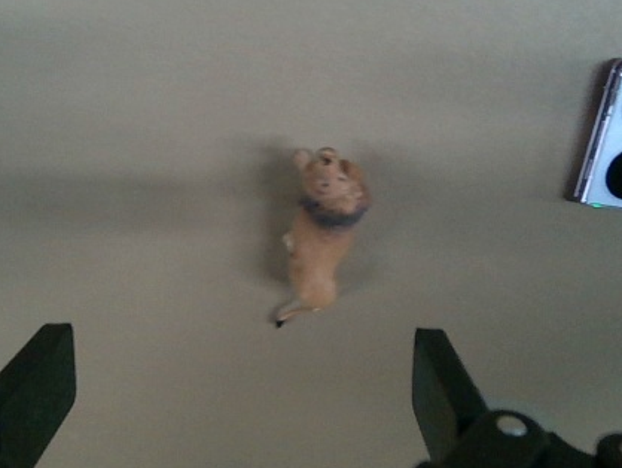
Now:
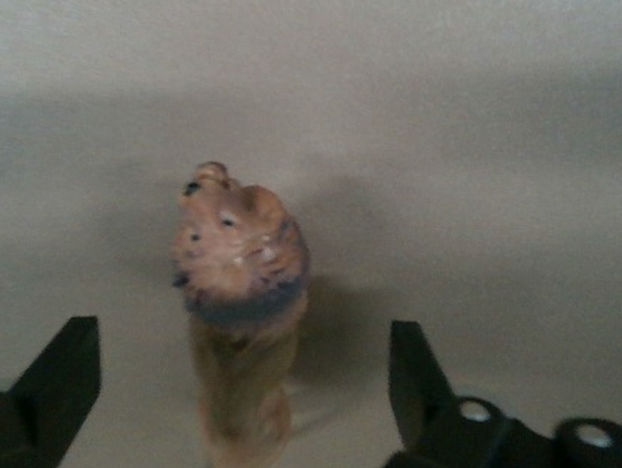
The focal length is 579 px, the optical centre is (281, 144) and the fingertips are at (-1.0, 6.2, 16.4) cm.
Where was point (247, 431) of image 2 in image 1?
[325, 283]
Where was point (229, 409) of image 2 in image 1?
[319, 270]
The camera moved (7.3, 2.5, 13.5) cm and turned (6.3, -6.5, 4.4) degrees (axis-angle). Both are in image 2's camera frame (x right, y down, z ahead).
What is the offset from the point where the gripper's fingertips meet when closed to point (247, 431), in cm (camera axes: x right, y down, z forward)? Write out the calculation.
In image 1: (325, 283)
Lens distortion: small
With the camera's turn undone = (325, 283) rotated by (-6.3, 6.5, -4.4) degrees = (408, 349)
Parallax in x = 408 - 247 = 161 px
Pixels from centre = 408 - 281 = 127 px
Depth = (focal length * move right - pixels from centre * move ahead) / parallax = (579 * 7.3 - 127 * 13.5) / 161 = (4226.7 - 1714.5) / 161 = 2512.2 / 161 = 15.6 cm
Right of the camera = (x - centre x) * depth / focal length = (247 - 281) * 15.6 / 579 = -0.9 cm
Down from the camera = (y - centre y) * depth / focal length = (431 - 144) * 15.6 / 579 = 7.7 cm
Offset = (right, down, depth) - fingertips = (-0.9, 7.7, 15.6) - (-1.0, 6.2, 16.4) = (0.1, 1.5, -0.8) cm
Between the fingers? maybe
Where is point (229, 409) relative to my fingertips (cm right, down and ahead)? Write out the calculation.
In image 1: (319, 270)
Lens distortion: small
With the camera's turn undone = (319, 270) rotated by (-6.3, 6.5, -4.4) degrees = (401, 335)
Parallax in x = 401 - 229 = 172 px
Pixels from centre = 401 - 281 = 120 px
Depth = (focal length * move right - pixels from centre * move ahead) / parallax = (579 * 7.3 - 120 * 13.5) / 172 = (4226.7 - 1620) / 172 = 2606.7 / 172 = 15.2 cm
Right of the camera = (x - centre x) * depth / focal length = (229 - 281) * 15.2 / 579 = -1.4 cm
Down from the camera = (y - centre y) * depth / focal length = (409 - 144) * 15.2 / 579 = 7.0 cm
Offset = (right, down, depth) - fingertips = (-1.4, 7.0, 15.2) - (-1.0, 6.2, 16.4) = (-0.4, 0.8, -1.2) cm
Between the fingers? yes
